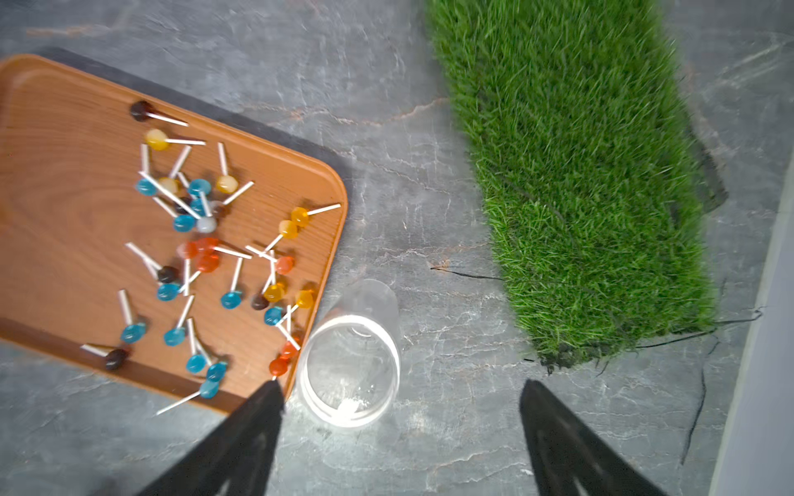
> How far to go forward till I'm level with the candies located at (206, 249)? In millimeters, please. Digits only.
145
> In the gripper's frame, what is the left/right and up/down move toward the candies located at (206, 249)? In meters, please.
left: 0.166 and down: 0.023
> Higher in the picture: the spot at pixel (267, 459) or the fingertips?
the fingertips
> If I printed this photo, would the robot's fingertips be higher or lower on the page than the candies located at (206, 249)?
lower
